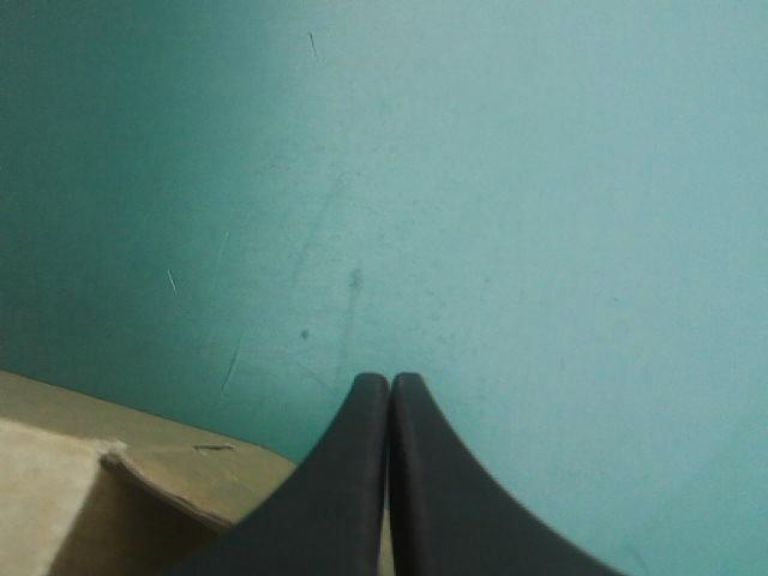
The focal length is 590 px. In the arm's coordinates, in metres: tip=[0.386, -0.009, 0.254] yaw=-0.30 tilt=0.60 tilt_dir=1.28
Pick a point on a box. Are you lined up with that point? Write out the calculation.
Box: pixel (71, 504)
Spot straight below the gripper: (383, 407)
Gap right in the image ≈ -0.063 m
Gap up in the image ≈ -0.019 m
Image right, in the arm's axes = (cos(yaw), sin(yaw)) = (cos(-0.30), sin(-0.30)) = (0.955, -0.296)
Image up, in the arm's axes = (-sin(yaw), cos(yaw)) = (0.296, 0.955)
Move = gap right × image right + gap up × image up = -0.063 × (0.955, -0.296) + (-0.019) × (0.296, 0.955) = (-0.066, 0.001) m
Goal = tip + move = (0.386, -0.009) + (-0.066, 0.001) = (0.320, -0.008) m
Length of the move = √((-0.066)² + 0.001²) = 0.066 m
Lined up (within 0.02 m)? 0.066 ≥ 0.02, so no
